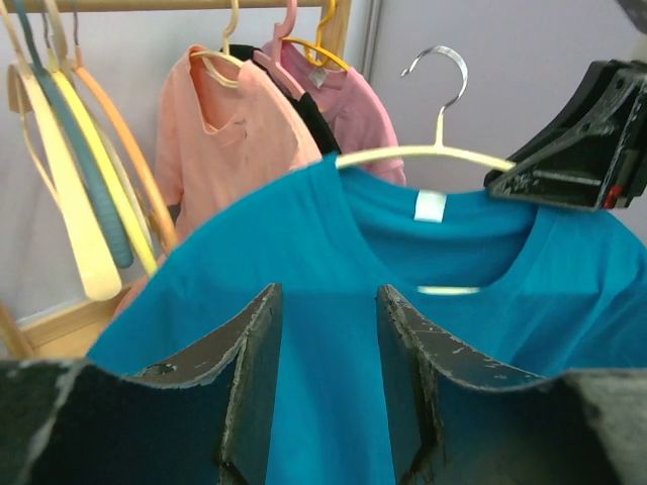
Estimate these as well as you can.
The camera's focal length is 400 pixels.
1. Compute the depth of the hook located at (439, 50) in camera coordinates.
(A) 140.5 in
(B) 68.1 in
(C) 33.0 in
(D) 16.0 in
C
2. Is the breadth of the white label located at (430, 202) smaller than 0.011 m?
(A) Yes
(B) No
B
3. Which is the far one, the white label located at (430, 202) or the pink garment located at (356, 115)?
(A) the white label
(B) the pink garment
B
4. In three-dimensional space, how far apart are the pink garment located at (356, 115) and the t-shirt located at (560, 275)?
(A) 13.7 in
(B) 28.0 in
A
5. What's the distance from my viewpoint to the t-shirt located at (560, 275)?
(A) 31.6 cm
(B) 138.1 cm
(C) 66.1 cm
A
